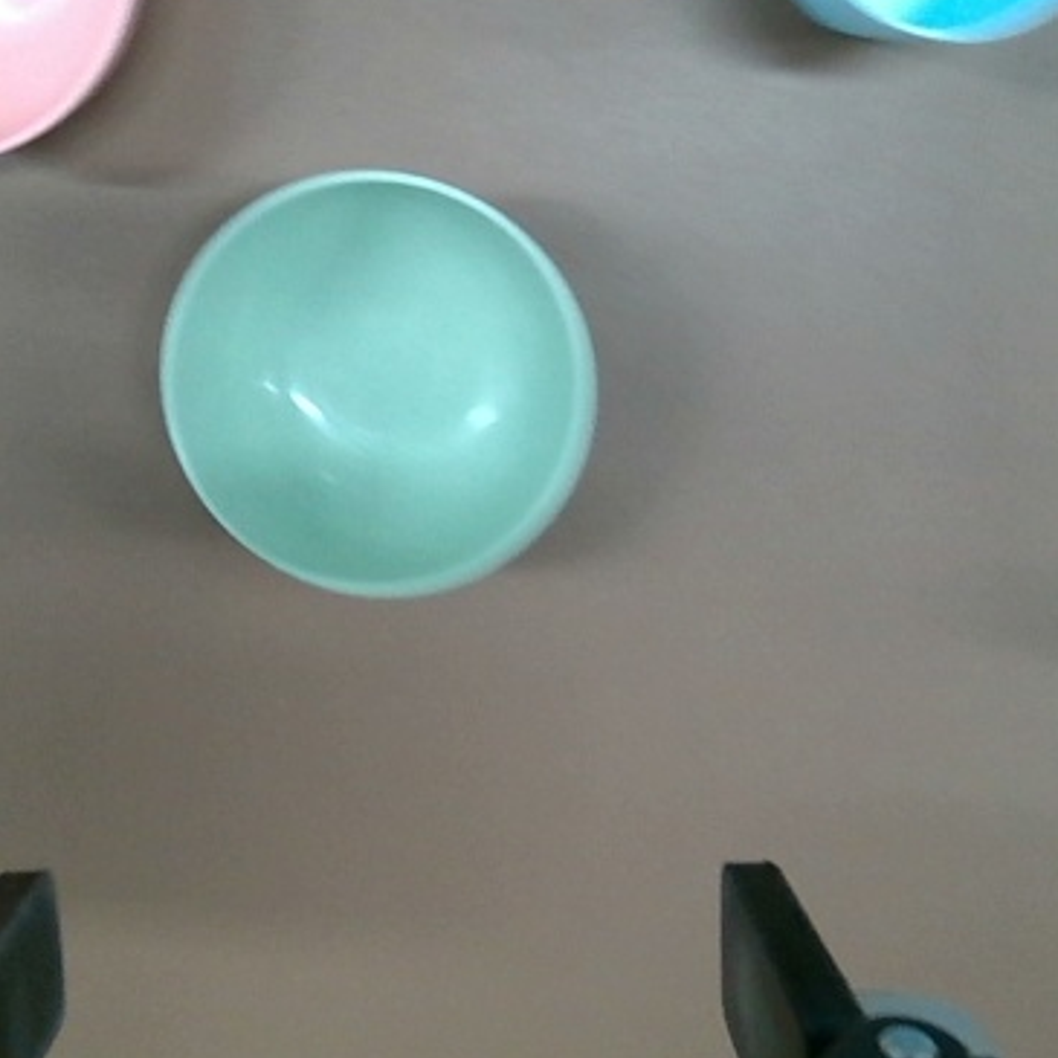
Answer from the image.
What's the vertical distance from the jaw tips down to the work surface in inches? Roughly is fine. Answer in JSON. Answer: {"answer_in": 10}
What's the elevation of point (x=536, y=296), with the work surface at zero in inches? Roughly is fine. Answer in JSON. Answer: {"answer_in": 1}
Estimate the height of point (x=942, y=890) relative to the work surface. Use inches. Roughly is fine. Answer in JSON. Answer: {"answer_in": 0}
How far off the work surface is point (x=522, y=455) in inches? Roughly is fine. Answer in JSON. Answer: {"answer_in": 1}
